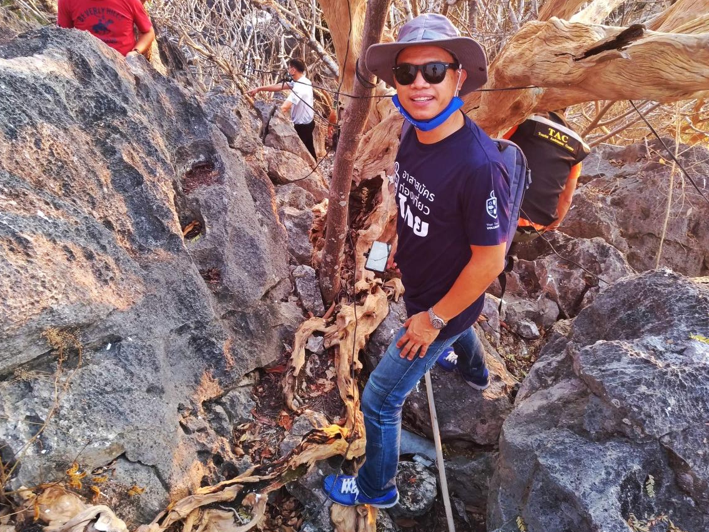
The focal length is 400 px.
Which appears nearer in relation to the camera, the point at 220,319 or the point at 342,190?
the point at 220,319

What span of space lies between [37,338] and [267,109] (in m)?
4.89

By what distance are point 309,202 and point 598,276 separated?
10.3ft

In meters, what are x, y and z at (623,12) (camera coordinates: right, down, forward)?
(5.54, -5.24, 8.24)

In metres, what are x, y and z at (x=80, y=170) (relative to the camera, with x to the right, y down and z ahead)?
(-1.48, -0.51, 2.14)

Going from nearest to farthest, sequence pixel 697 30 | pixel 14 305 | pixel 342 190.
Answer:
pixel 14 305 < pixel 697 30 < pixel 342 190

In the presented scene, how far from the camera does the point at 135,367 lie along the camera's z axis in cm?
213

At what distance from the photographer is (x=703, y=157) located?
5.20 meters

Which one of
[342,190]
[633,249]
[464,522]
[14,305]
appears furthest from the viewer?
[633,249]

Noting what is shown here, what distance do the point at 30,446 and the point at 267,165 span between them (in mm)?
3411

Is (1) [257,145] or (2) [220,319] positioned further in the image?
(1) [257,145]

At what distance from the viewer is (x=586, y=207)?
16.4 ft

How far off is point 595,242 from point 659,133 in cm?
334

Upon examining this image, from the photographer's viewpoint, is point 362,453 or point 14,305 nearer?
point 14,305

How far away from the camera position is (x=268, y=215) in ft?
10.7

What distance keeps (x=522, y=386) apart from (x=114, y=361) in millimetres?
2617

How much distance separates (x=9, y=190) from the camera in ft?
5.99

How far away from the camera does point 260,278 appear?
9.76ft

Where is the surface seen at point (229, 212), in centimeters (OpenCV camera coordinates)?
(-91, -39, 289)

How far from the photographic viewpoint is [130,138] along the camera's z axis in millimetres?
2425

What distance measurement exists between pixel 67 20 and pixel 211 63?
17.2 ft

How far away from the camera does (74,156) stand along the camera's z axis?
212 cm

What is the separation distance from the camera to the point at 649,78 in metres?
2.15
